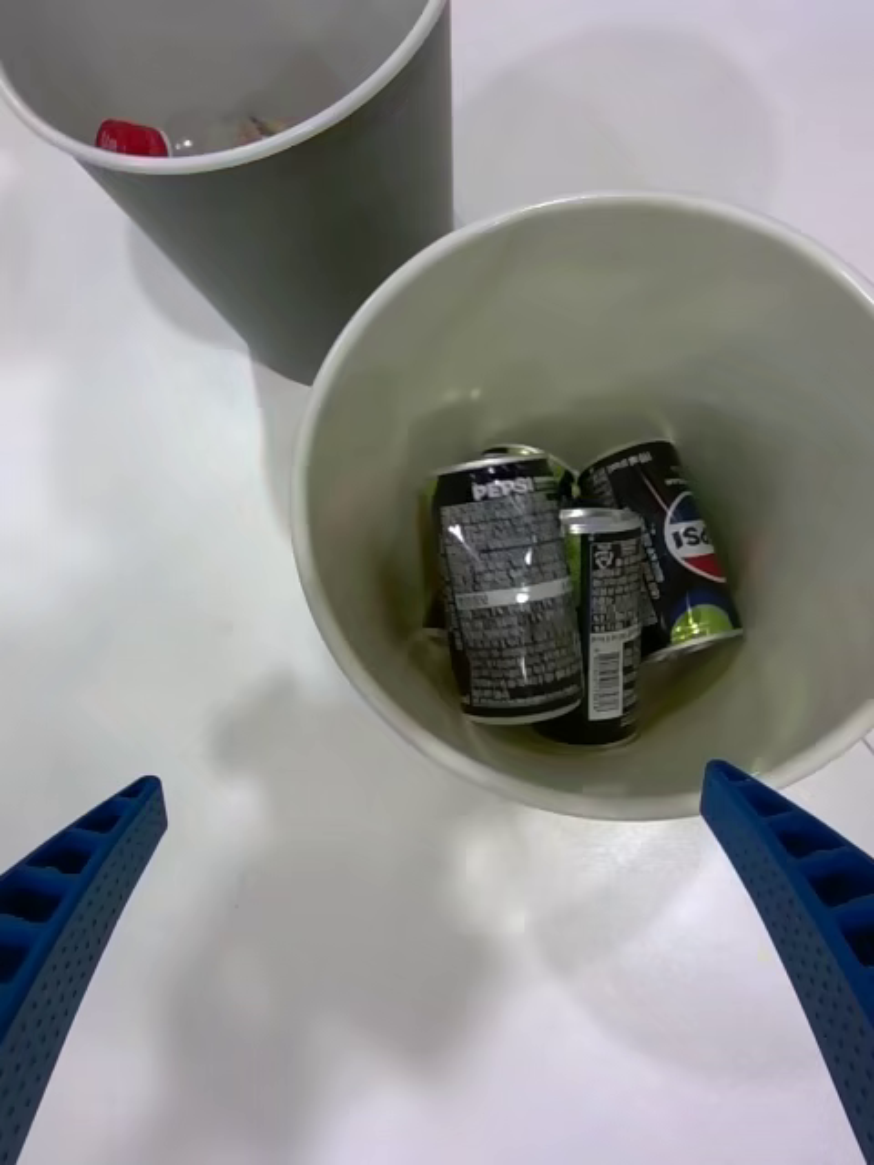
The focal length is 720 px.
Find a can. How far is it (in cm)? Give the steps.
Pixel: (687, 592)
Edge pixels: (622, 448), (697, 651)
Apparent span = sqrt((697 - 622)^2 + (651 - 448)^2) = 216 px
True span ≈ 10.5 cm
Depth = focal length * true span / apparent span = 720 * 10.5 / 216 = 35.0 cm
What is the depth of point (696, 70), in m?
0.511
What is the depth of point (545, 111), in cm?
51.9
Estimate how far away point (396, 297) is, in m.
0.248
